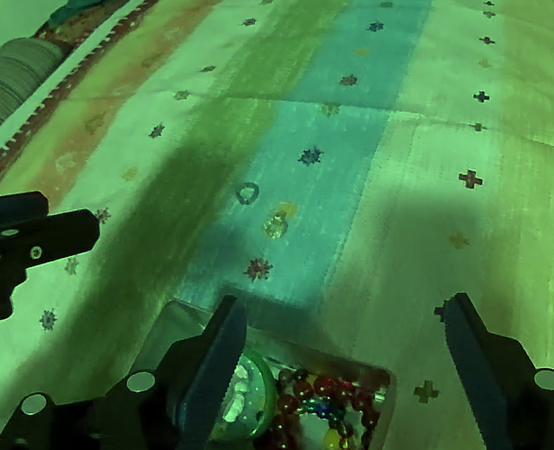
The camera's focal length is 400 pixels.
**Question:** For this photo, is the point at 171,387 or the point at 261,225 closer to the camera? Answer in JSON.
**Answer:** {"answer": "point at 171,387"}

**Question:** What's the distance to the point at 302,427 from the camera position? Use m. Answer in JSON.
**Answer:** {"answer_m": 0.226}

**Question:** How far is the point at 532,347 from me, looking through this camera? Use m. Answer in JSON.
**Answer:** {"answer_m": 0.210}

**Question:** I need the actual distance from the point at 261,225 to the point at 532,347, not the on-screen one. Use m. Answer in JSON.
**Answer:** {"answer_m": 0.225}

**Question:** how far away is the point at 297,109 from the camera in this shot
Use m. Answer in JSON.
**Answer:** {"answer_m": 0.390}

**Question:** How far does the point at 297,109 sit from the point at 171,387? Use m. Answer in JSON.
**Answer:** {"answer_m": 0.346}

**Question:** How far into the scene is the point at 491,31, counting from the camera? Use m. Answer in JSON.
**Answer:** {"answer_m": 0.393}

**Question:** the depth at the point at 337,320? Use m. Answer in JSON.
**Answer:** {"answer_m": 0.264}

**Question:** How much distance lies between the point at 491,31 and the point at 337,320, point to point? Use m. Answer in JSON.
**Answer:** {"answer_m": 0.397}

